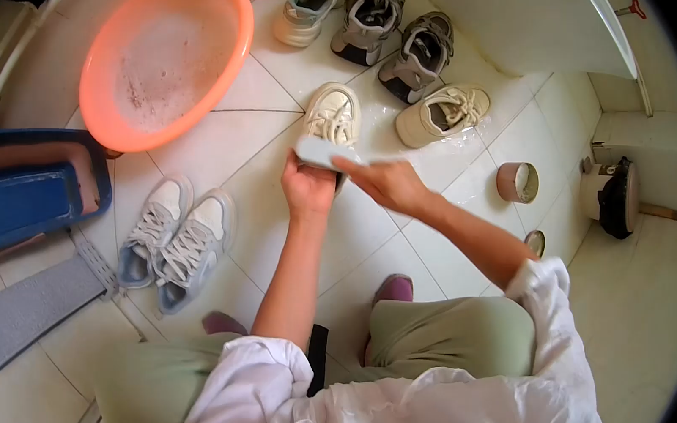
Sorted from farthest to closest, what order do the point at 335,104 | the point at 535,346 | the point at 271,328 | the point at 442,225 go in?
the point at 335,104 > the point at 442,225 > the point at 271,328 > the point at 535,346

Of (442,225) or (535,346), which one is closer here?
(535,346)

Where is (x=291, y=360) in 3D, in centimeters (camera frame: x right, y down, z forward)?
(-5.1, 17.0, 25.7)

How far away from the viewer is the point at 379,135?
1.630 feet

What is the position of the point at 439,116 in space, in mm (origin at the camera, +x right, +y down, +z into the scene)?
(199, -186, 458)

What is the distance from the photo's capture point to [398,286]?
0.510 metres

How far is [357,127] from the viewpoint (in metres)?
0.449

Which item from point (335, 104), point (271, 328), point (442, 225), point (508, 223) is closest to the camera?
point (271, 328)

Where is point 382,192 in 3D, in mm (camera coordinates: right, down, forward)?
(62, -26, 356)

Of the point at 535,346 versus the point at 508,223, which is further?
the point at 508,223

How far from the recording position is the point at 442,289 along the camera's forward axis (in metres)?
0.581

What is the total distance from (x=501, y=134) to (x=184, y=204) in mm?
747

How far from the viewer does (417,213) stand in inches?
14.22

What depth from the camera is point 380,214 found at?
0.529m

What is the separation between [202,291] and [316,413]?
388 millimetres

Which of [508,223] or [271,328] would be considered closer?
[271,328]

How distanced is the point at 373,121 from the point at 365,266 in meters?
0.292

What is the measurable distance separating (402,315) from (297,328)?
15.6cm

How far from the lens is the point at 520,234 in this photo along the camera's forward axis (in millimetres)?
594

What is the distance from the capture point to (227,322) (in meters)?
0.470

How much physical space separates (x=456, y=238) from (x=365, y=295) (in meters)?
0.253

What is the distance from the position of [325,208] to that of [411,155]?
0.824ft

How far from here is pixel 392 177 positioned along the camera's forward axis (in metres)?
0.354
